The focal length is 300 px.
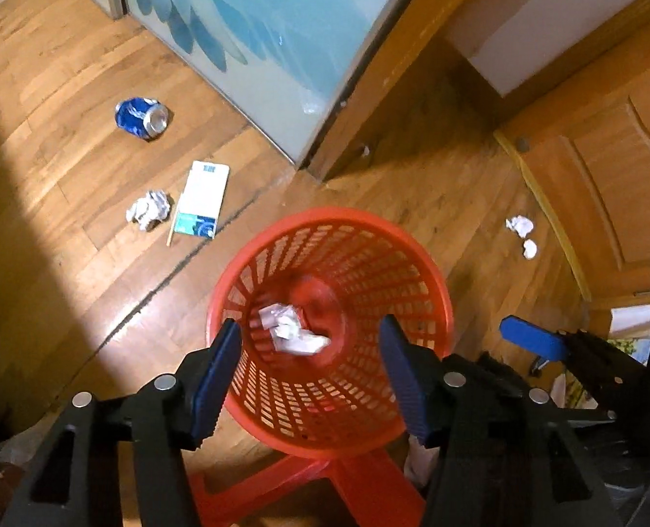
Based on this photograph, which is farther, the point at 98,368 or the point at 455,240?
the point at 455,240

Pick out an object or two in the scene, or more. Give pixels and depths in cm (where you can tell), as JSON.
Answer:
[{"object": "wooden floor", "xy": [41, 145]}, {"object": "blue-patterned sliding door", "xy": [270, 14], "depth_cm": 29.1}, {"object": "flat white carton", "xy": [202, 204], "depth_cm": 50.1}, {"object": "wooden door", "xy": [611, 174]}, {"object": "crushed blue can", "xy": [142, 117], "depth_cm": 43.6}, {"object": "crumpled paper ball", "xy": [148, 209], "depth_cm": 44.5}]

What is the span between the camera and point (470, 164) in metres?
0.73

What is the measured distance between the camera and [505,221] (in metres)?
0.75

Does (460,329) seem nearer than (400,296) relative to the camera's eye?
No

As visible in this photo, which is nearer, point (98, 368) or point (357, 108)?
point (357, 108)

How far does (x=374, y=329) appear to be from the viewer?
0.48m

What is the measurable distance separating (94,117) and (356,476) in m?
0.81

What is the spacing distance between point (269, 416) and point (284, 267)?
0.24 m

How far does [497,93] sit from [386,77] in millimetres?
656

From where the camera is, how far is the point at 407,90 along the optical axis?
15.55 inches

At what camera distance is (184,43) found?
45.9cm

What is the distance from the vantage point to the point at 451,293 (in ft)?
2.13

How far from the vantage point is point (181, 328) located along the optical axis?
0.47 meters

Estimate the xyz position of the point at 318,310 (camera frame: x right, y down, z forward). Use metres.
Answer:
(-0.012, 0.086, 0.537)

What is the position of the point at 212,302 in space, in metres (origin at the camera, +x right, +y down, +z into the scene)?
(-0.104, 0.036, 0.261)

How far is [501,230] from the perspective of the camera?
28.95 inches

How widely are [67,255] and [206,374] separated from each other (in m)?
0.55
